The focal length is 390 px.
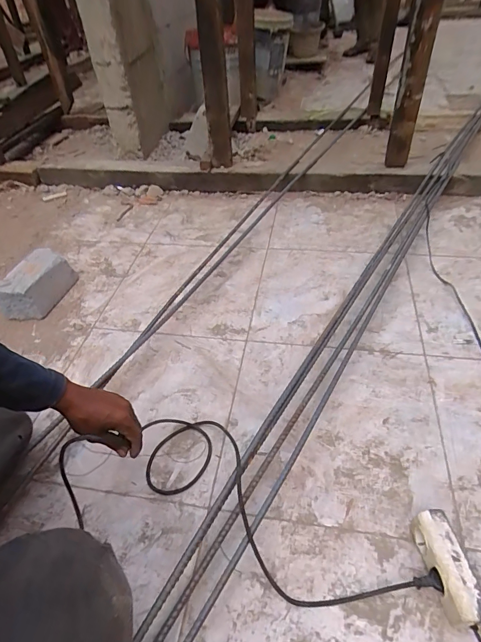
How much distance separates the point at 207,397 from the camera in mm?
823

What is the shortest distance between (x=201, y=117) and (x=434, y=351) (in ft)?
4.84

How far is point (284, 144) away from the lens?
1979 mm

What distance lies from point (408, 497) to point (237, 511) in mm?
290

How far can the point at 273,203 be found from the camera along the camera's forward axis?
1.47 m

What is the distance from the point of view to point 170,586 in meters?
0.52

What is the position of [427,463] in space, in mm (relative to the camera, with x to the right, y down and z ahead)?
(332, 254, 690)

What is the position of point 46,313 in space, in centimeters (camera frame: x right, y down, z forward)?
(-52.8, -1.8, 106.9)

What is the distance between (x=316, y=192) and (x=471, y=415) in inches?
40.44

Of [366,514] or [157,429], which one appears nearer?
[366,514]

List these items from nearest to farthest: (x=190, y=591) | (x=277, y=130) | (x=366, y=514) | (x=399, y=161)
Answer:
(x=190, y=591)
(x=366, y=514)
(x=399, y=161)
(x=277, y=130)

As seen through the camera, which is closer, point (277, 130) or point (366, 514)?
point (366, 514)

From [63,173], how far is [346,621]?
1807mm

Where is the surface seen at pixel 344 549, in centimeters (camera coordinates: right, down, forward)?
(16.2, 35.4, 59.2)

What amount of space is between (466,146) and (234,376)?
1531mm

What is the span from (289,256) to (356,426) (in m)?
0.61

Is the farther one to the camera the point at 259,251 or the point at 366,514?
the point at 259,251

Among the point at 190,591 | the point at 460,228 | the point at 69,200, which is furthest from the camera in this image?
the point at 69,200

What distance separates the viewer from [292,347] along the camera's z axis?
0.91 m

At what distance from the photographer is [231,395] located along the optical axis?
2.704 feet

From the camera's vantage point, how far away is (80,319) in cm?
104.7

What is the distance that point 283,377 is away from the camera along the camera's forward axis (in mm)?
847

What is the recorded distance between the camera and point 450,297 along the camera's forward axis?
102.0 cm
